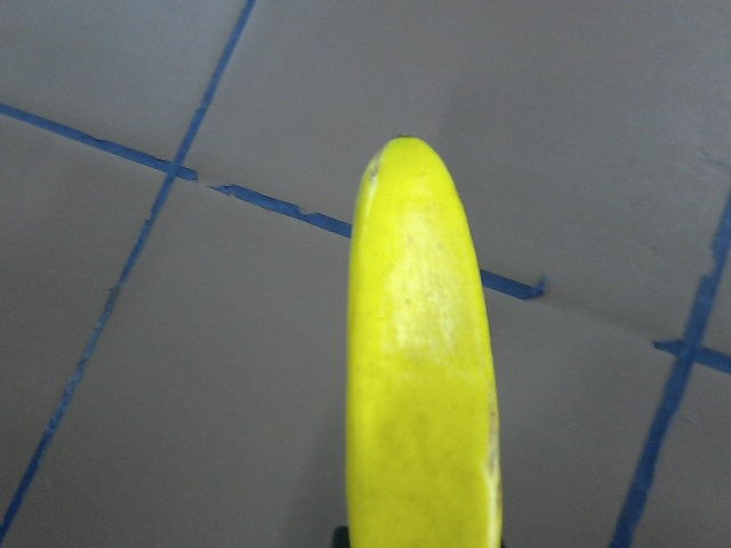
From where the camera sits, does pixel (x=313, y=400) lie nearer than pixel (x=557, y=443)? No.
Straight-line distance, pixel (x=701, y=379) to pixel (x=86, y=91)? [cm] 55.0 centimetres.
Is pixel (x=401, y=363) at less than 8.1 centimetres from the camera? No.
